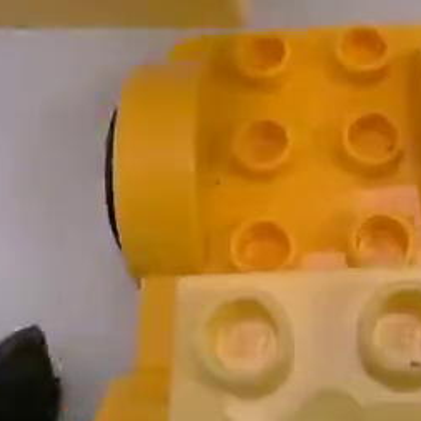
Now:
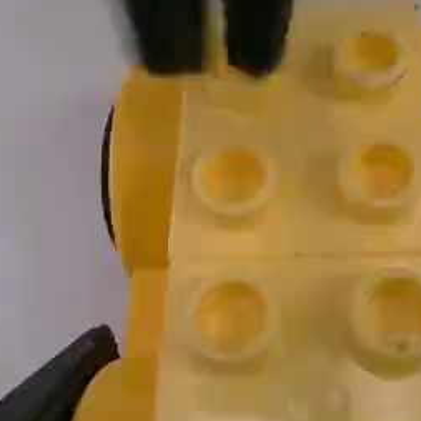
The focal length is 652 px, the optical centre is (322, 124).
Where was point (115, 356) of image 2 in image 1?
on the gripper
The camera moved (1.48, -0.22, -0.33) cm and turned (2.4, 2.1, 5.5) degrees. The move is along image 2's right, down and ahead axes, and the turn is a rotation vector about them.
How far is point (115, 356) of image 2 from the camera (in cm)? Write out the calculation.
In image 1: it moves with the camera, so can't triangulate
Depth by eye: about 8.2 cm
